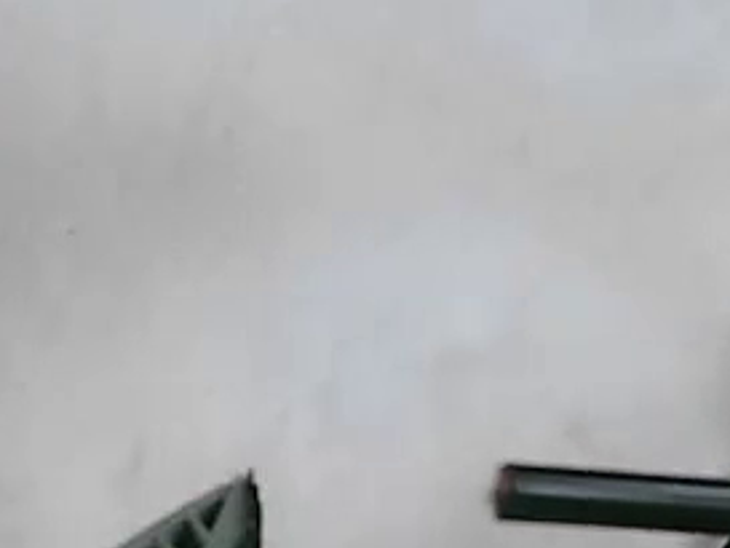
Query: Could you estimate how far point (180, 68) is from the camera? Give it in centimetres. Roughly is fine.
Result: about 23 cm
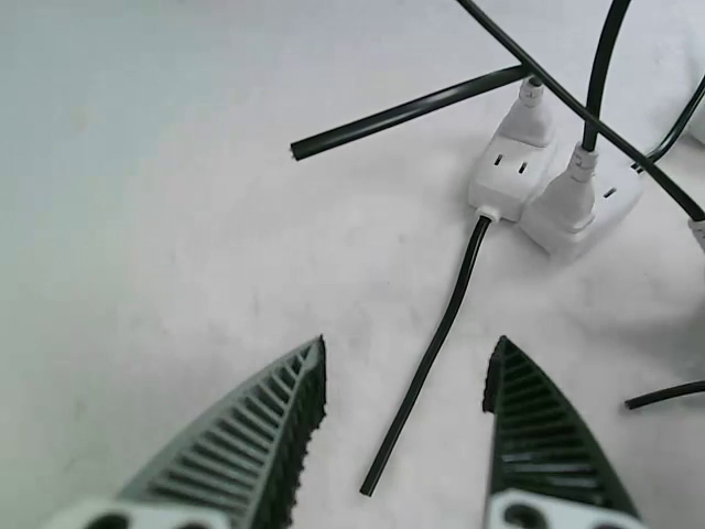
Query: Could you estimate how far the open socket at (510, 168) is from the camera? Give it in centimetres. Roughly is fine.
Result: about 24 cm
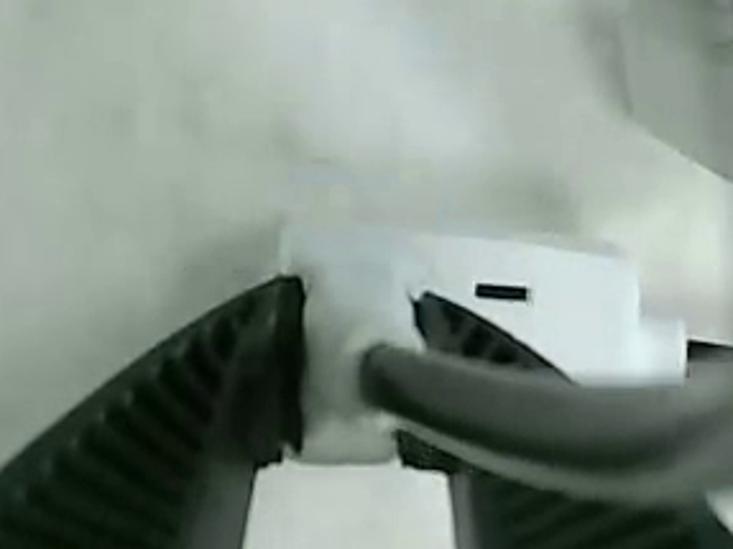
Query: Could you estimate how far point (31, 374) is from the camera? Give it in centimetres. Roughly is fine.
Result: about 16 cm
